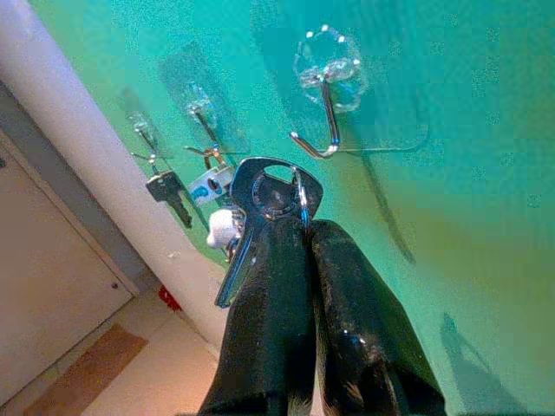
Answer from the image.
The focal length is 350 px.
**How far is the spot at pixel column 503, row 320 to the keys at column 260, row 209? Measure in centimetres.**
~9.5 centimetres

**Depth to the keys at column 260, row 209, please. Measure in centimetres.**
~11.2 centimetres

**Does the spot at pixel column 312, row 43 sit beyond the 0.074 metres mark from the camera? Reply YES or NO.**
YES

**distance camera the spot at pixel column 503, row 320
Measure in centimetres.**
~12.2 centimetres

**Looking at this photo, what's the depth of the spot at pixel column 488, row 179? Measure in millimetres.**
~94 millimetres

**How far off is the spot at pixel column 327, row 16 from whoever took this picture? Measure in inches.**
~3.9 inches

